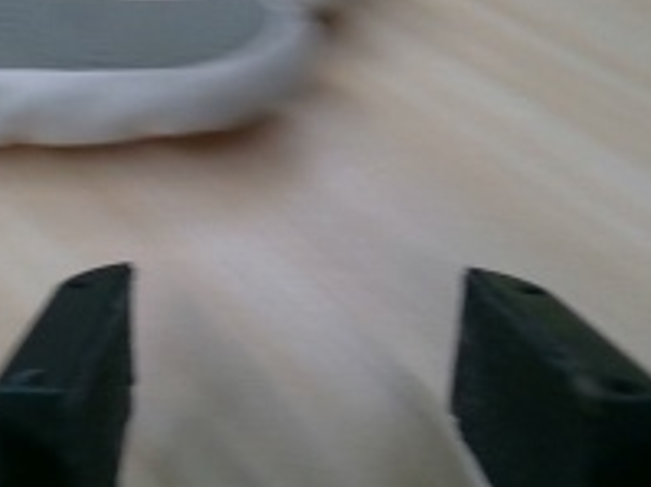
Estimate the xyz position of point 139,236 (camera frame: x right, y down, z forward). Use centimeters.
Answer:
(-3.5, -0.1, 13.0)

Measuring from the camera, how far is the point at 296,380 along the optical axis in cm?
12.0

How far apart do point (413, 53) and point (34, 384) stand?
0.117 meters

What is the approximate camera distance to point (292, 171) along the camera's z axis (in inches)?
5.50

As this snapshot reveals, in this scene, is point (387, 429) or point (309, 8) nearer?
point (387, 429)

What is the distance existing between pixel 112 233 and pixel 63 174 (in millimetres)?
17

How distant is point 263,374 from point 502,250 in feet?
0.163

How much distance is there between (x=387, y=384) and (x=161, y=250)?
4.7 centimetres

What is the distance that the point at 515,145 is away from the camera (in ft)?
0.483

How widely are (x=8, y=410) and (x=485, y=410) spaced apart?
54mm

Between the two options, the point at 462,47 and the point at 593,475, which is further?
the point at 462,47

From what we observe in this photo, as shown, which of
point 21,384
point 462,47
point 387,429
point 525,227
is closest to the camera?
point 21,384

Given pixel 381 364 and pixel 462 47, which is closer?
pixel 381 364

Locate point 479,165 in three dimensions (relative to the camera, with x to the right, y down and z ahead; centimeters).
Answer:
(2.9, -1.5, 14.4)

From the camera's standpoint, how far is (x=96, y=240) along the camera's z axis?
0.129 metres

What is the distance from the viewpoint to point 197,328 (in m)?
0.122

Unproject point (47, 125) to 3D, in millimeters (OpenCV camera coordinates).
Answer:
(-50, -21, 123)

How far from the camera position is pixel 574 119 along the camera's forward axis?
0.497ft

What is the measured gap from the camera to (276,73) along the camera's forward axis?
0.407 ft

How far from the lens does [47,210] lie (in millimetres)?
131

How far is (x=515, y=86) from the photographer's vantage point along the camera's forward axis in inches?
6.08

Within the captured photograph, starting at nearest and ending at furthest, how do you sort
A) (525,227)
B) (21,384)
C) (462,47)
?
(21,384) → (525,227) → (462,47)

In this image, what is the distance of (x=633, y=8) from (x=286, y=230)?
0.313ft
